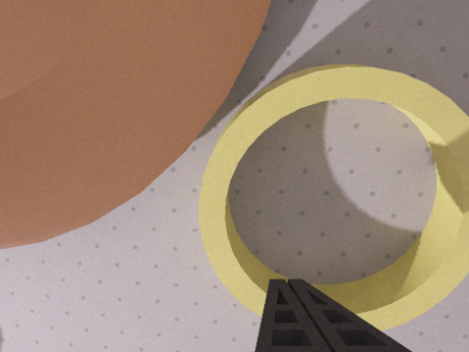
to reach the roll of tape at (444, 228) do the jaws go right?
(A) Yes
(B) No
A
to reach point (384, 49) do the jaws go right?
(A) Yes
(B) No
A
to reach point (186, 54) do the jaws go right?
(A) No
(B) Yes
A
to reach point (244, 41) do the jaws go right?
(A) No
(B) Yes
A
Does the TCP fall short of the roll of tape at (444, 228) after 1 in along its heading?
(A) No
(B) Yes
A
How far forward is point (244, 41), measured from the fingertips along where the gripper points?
1.9 cm.
